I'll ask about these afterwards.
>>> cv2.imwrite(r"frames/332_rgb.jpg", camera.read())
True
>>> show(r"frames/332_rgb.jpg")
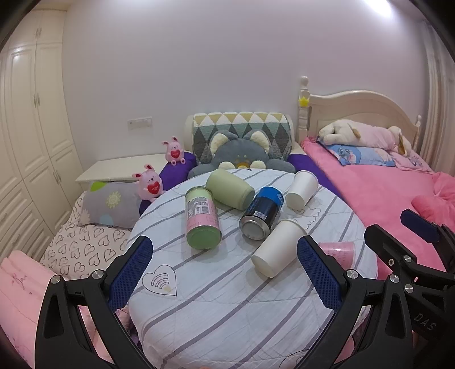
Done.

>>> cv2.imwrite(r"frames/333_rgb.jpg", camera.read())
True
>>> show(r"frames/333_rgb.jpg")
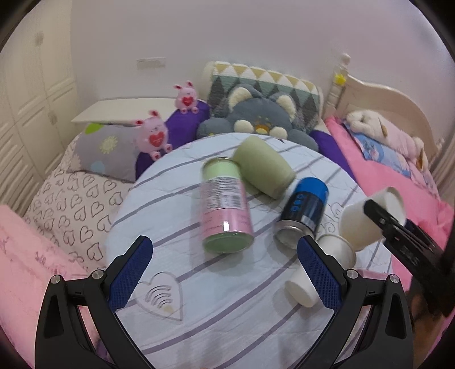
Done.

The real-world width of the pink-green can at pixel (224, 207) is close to 0.058 m.
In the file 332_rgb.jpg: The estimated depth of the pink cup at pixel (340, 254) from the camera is 0.212 m.
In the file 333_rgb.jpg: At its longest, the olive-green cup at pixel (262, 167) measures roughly 0.103 m.
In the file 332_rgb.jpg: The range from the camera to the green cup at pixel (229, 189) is 0.388 m.
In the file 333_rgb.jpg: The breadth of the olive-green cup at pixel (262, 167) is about 0.071 m.
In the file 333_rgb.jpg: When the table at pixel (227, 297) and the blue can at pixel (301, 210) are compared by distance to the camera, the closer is the table.
